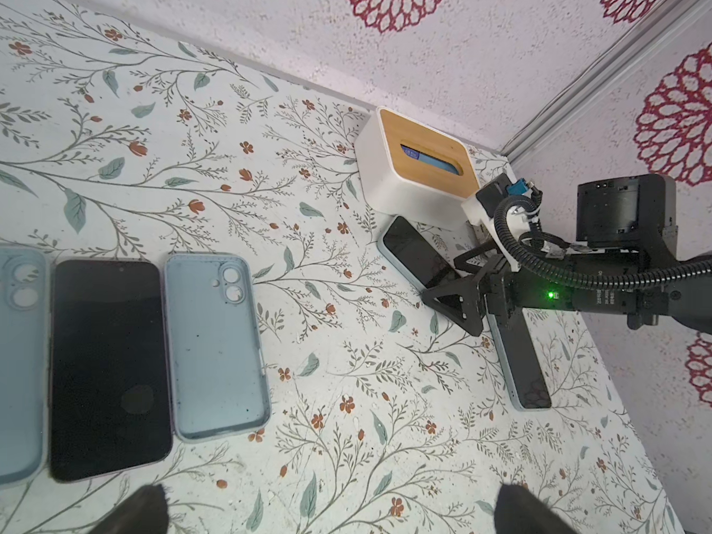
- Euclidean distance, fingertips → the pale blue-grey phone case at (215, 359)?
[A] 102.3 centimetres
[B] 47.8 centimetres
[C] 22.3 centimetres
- C
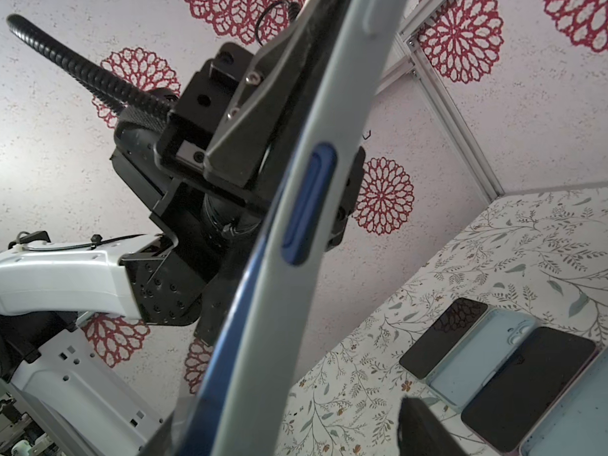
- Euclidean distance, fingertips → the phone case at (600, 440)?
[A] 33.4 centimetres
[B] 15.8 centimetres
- A
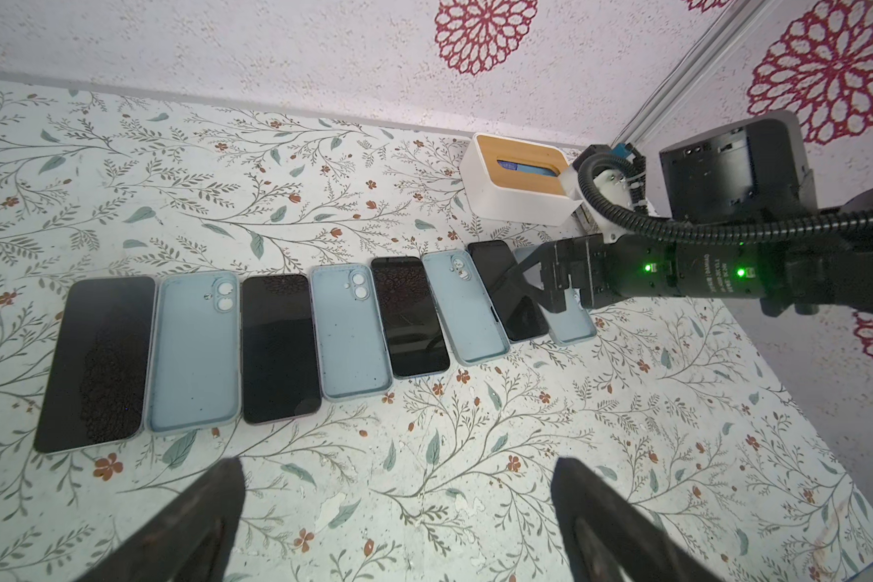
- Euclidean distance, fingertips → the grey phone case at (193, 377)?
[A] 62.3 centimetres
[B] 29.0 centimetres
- B
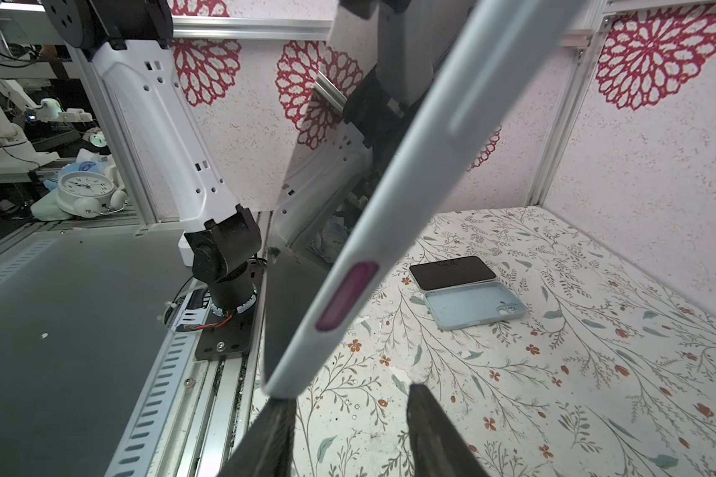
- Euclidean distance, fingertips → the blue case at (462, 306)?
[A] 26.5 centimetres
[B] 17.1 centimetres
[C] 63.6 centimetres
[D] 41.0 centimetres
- D
